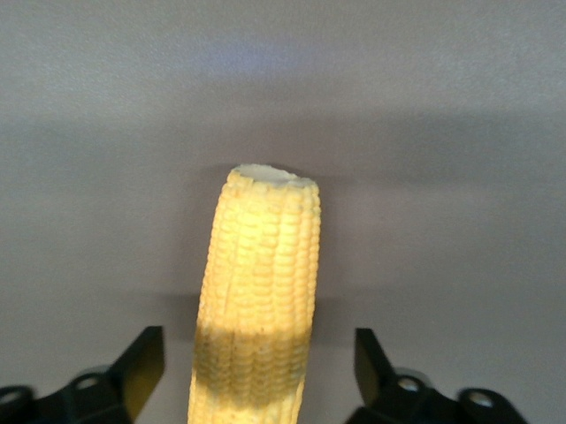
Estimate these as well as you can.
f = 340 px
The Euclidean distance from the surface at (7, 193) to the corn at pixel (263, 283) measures 0.13 m.
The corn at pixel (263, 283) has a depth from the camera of 0.13 m.
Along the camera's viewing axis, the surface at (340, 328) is 0.17 m out.
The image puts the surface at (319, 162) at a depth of 0.15 m.
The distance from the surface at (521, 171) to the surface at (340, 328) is 0.11 m.
